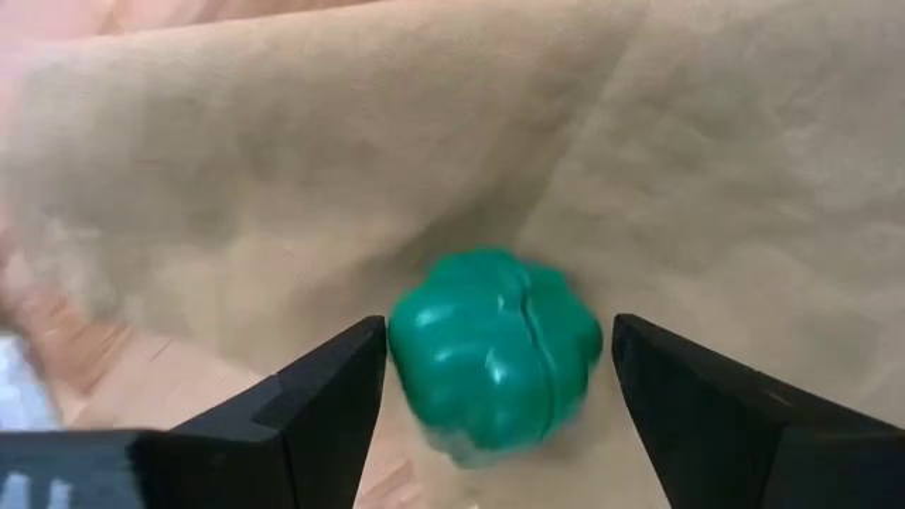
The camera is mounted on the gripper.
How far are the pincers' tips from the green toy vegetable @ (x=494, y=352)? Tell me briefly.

The distance separating the green toy vegetable @ (x=494, y=352) from the fingertips is 19 millimeters.

